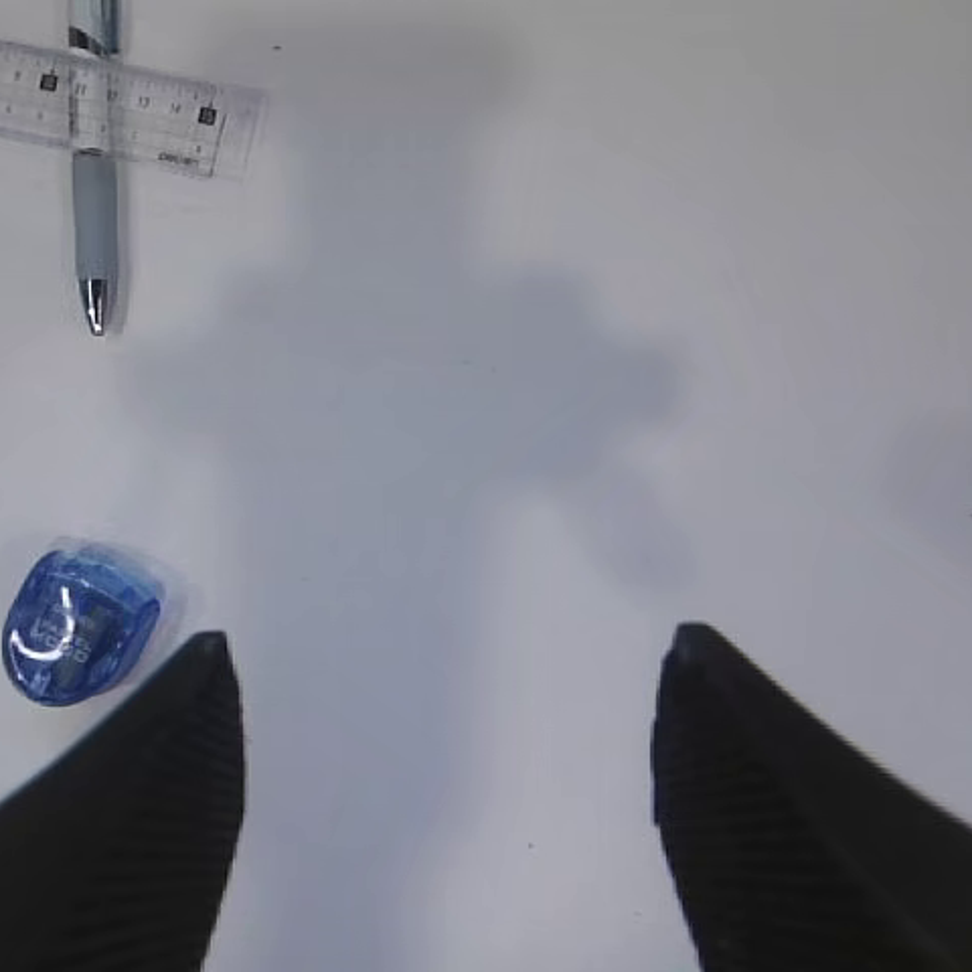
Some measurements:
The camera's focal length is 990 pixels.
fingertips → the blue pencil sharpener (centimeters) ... 19.2
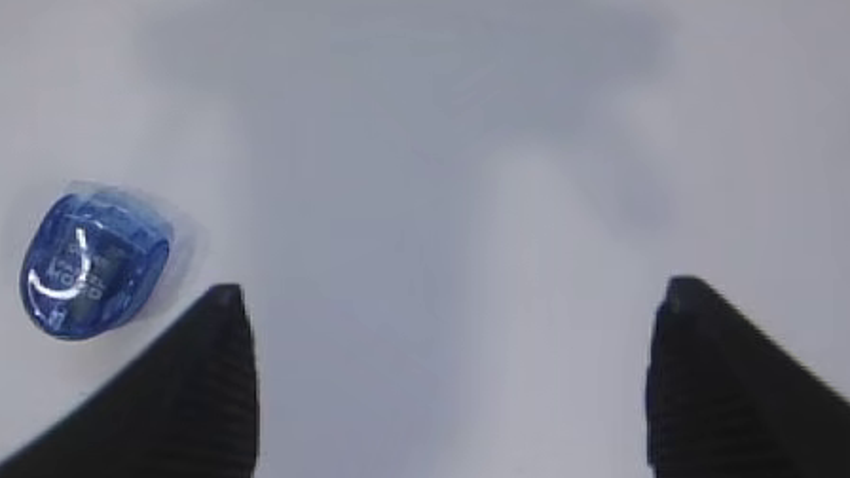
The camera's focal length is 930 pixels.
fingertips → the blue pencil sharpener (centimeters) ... 19.2
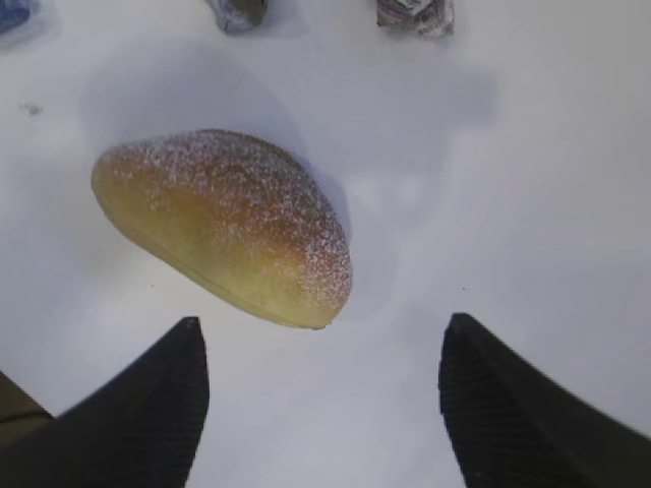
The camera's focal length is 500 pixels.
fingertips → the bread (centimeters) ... 7.5
